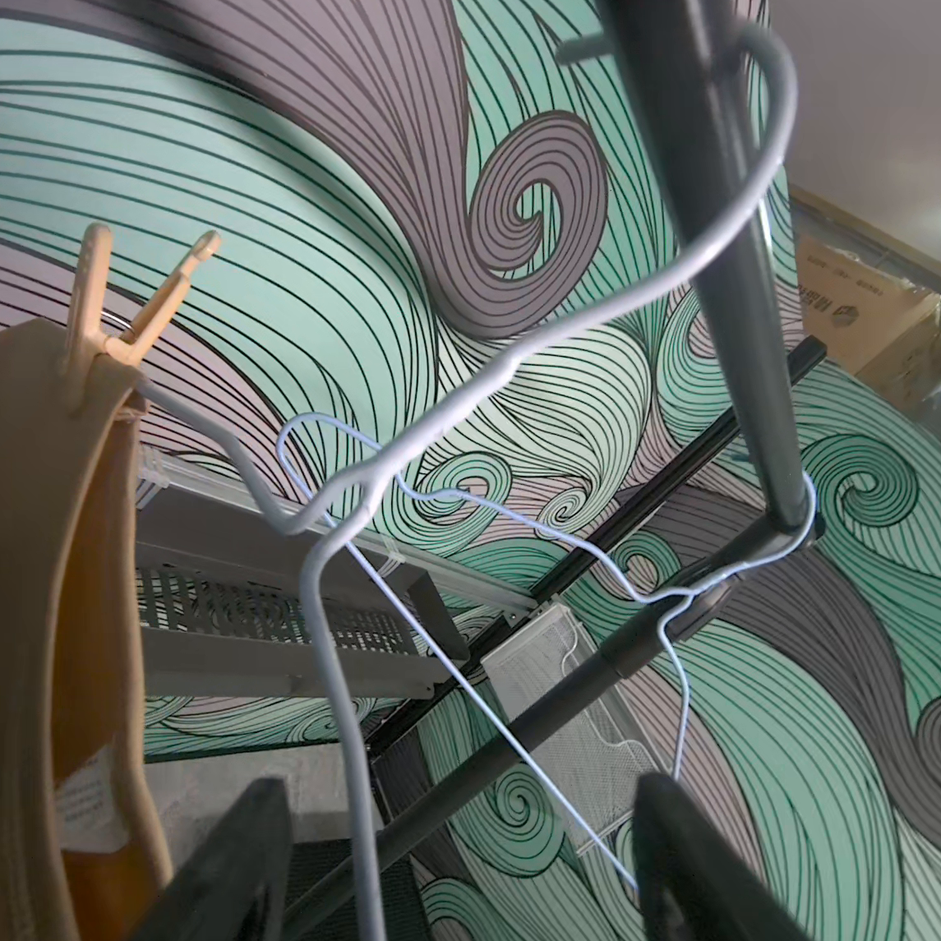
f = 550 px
How much must you move, and which ways, to put your fingers on the tan clothespin? Report lengths in m.
Left 0.111 meters / up 0.048 meters / forward 0.103 meters.

